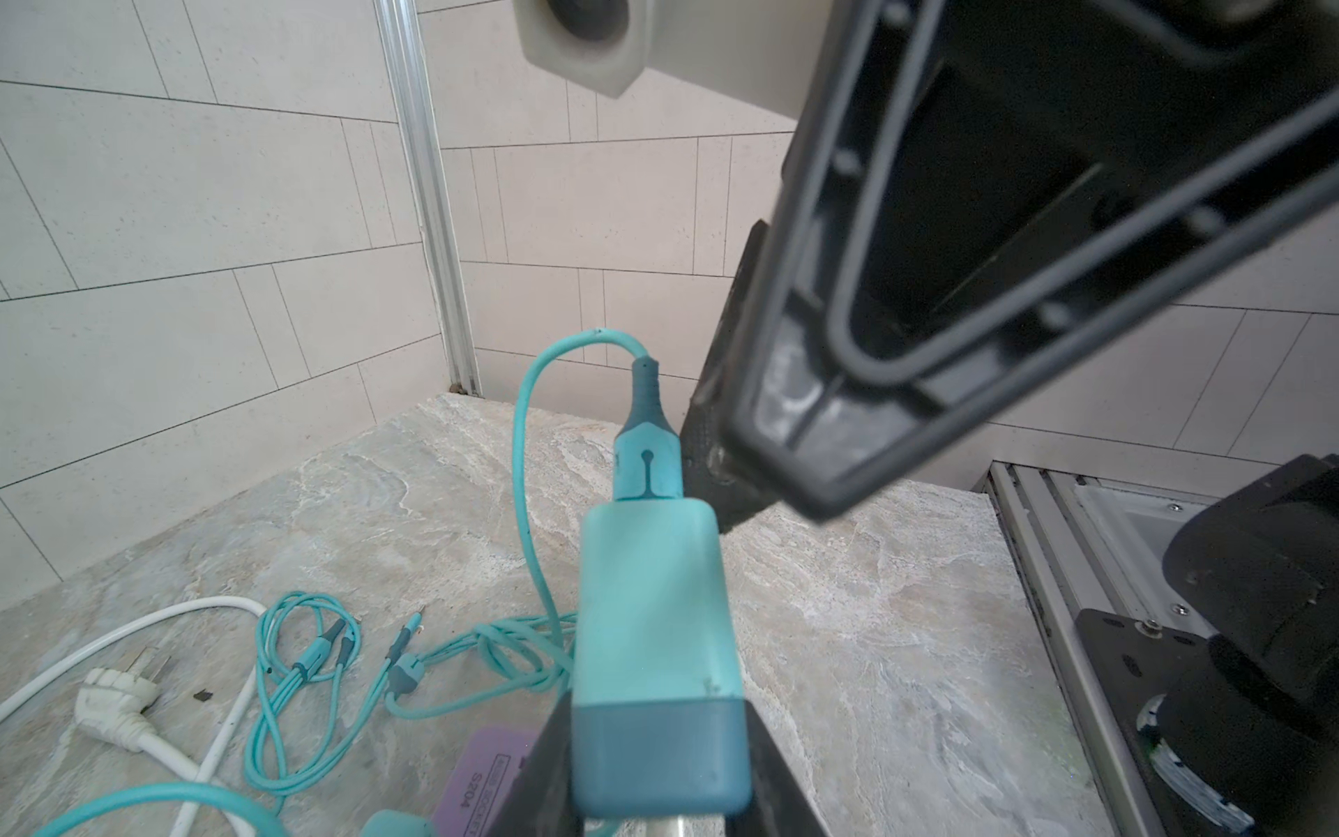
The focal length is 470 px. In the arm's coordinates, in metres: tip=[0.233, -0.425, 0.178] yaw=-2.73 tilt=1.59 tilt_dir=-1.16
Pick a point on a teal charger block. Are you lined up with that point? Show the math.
Teal charger block: pixel (656, 636)
Going straight down, the gripper lands at: (643, 715)
Error right in the image ~ 0.003 m
Error up in the image ~ -0.008 m, ignoring height (the point only appears above the landing spot because of the viewpoint)
Image right, in the arm's axes = (cos(yaw), sin(yaw)) = (cos(-2.73), sin(-2.73)) = (-0.916, -0.400)
Image up, in the arm's axes = (-sin(yaw), cos(yaw)) = (0.400, -0.916)
Move = error right * image right + error up * image up = 0.003 * (-0.916, -0.400) + (-0.008) * (0.400, -0.916) = (-0.006, 0.006) m
Goal = tip + move = (0.233, -0.425) + (-0.006, 0.006) = (0.227, -0.419) m
Distance to move = sqrt((-0.006)**2 + 0.006**2) = 0.008 m
Lined up (within 0.02 m)? 0.008 < 0.02, so yes
